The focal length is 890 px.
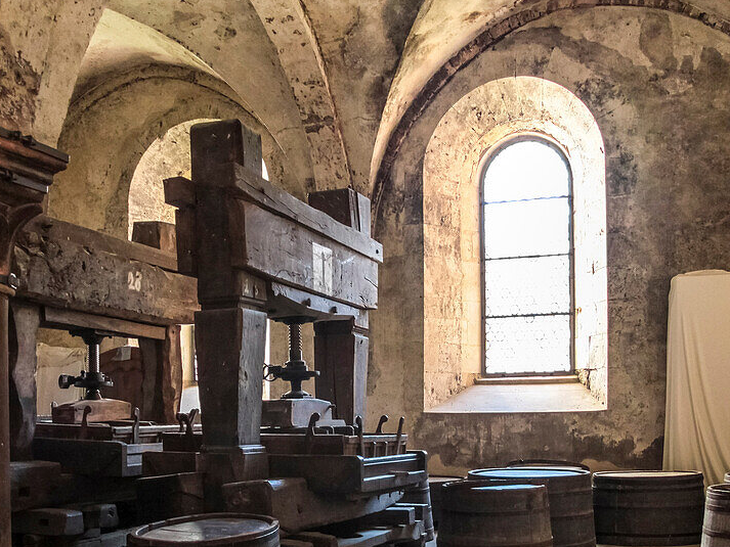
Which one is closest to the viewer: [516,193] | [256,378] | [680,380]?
[256,378]

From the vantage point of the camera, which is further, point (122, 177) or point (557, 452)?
point (122, 177)

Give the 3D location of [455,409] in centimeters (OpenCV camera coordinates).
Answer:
(105, 160, 1048)

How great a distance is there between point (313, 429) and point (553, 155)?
667 cm

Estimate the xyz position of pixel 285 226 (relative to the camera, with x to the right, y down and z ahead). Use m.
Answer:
(-0.53, -0.31, 5.80)

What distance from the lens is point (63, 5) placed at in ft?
17.2

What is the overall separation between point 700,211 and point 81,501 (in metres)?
7.07

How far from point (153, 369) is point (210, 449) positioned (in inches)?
111

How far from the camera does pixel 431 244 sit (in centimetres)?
1081

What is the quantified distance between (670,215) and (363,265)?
3.97 meters

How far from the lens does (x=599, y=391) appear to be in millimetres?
10076

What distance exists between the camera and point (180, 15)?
9.93m

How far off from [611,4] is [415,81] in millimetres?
2335

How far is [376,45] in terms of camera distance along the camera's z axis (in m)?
9.80

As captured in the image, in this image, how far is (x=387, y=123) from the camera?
1051 centimetres

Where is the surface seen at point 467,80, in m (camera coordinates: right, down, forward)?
(1.23, -2.34, 10.86)

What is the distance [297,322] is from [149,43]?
600 centimetres

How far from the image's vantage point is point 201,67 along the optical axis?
1176cm

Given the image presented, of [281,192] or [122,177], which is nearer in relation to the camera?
[281,192]

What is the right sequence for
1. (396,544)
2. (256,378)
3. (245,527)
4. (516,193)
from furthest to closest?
(516,193) → (396,544) → (256,378) → (245,527)

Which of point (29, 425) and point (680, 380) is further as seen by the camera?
point (680, 380)

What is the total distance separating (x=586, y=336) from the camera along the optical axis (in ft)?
34.3

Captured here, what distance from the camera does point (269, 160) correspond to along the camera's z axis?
1149cm
